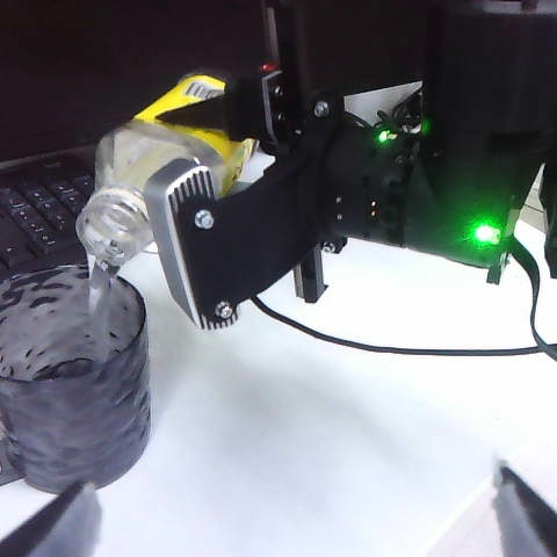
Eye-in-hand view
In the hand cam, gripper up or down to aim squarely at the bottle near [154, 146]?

Up.

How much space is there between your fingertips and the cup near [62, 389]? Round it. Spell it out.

Seventeen centimetres.

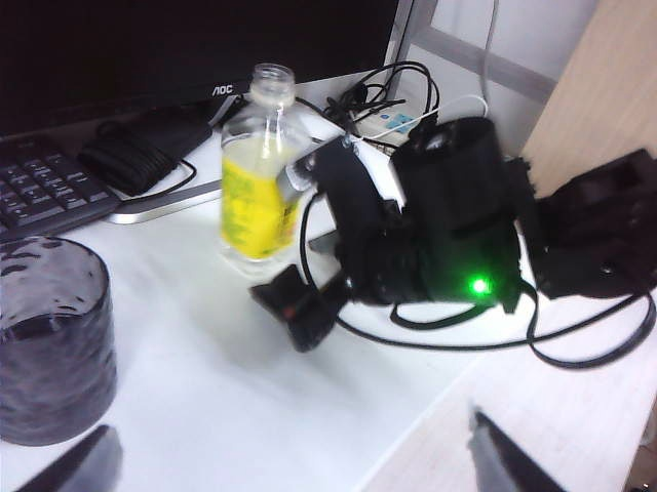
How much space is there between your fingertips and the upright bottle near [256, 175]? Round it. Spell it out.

Twenty-seven centimetres.

